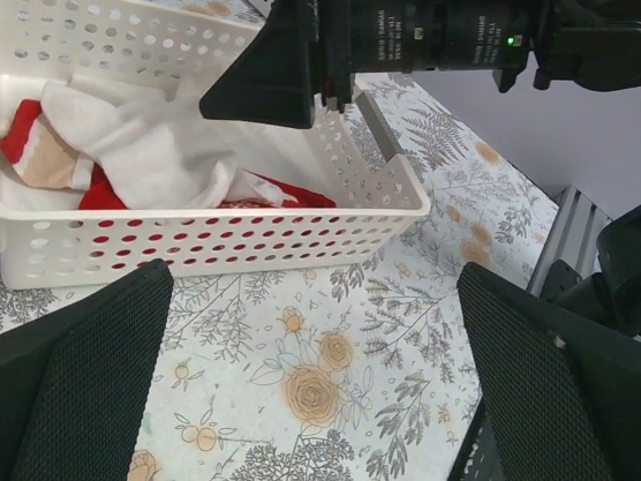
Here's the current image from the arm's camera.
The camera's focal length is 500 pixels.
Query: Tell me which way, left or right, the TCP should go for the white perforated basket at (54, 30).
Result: That's left.
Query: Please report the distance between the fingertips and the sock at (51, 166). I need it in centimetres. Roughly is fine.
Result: About 27 centimetres.
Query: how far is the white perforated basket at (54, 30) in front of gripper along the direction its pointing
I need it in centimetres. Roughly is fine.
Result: Roughly 26 centimetres ahead of the tips.
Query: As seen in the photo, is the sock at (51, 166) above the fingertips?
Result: Yes.
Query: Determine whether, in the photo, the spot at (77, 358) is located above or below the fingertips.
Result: The spot at (77, 358) appears below the fingertips in the photo.
